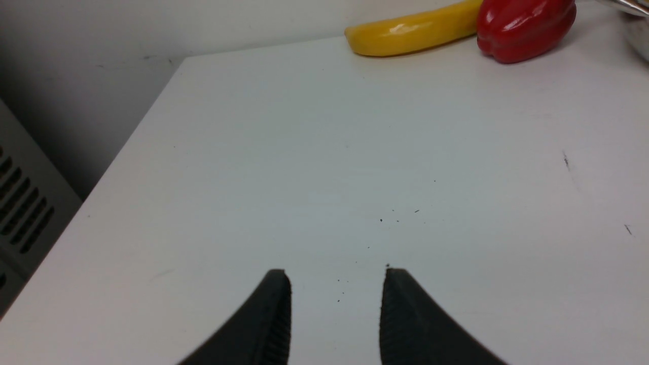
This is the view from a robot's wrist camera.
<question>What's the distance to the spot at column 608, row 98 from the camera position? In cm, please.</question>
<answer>About 37cm</answer>
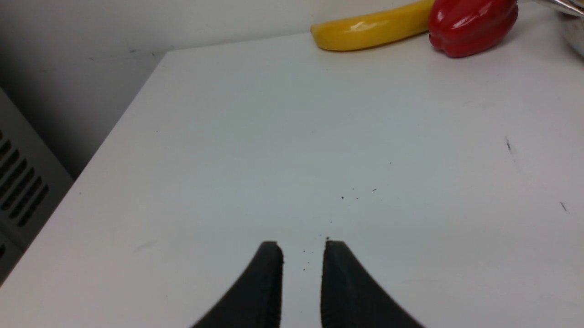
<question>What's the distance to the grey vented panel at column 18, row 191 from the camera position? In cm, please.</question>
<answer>About 52cm</answer>
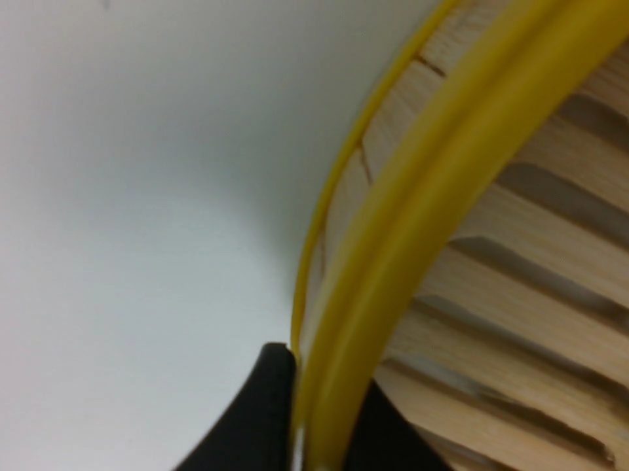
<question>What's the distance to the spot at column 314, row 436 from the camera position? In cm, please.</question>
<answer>About 8cm</answer>
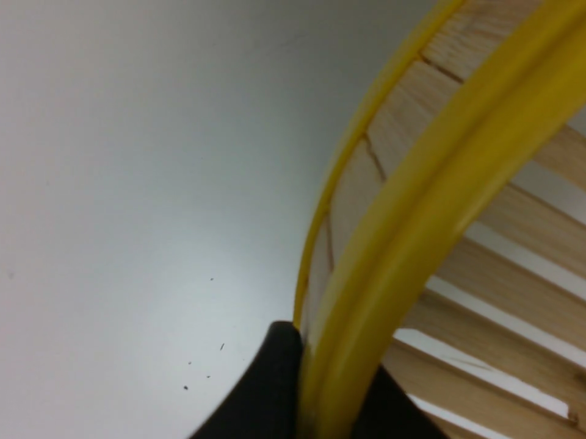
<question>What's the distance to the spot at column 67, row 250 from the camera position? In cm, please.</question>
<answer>About 24cm</answer>
